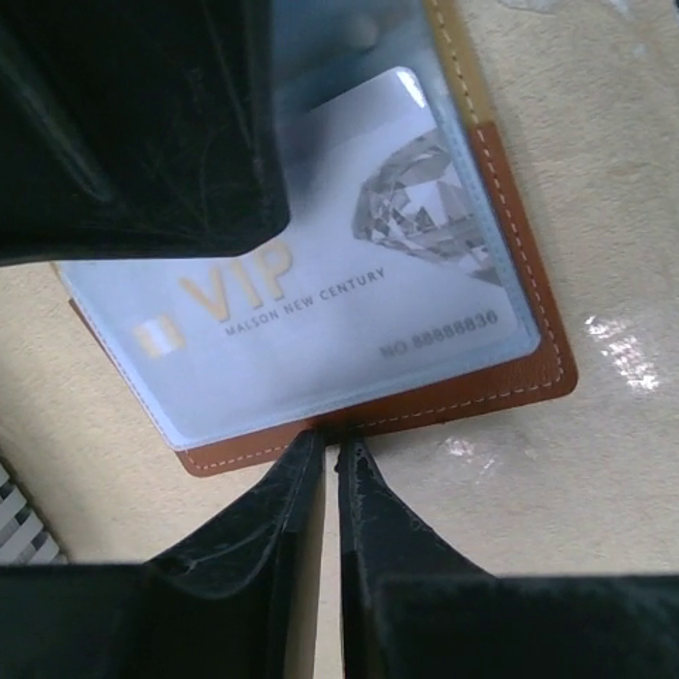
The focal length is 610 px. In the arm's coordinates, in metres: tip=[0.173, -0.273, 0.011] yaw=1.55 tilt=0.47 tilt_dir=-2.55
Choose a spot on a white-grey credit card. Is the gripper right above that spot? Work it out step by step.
White-grey credit card: pixel (369, 307)
Going straight down, the gripper lands at: (336, 436)
Error right in the image ≈ 0.010 m
Error up in the image ≈ 0.039 m
Image right, in the arm's axes = (cos(yaw), sin(yaw)) = (cos(1.55), sin(1.55)) = (0.021, 1.000)
Image up, in the arm's axes = (-sin(yaw), cos(yaw)) = (-1.000, 0.021)
Move = error right × image right + error up × image up = 0.010 × (0.021, 1.000) + 0.039 × (-1.000, 0.021) = (-0.039, 0.011) m
Target = tip + move = (0.173, -0.273) + (-0.039, 0.011) = (0.134, -0.262) m
Distance to move = √((-0.039)² + 0.011²) = 0.041 m
Lined up (within 0.02 m)? 0.041 ≥ 0.02, so no
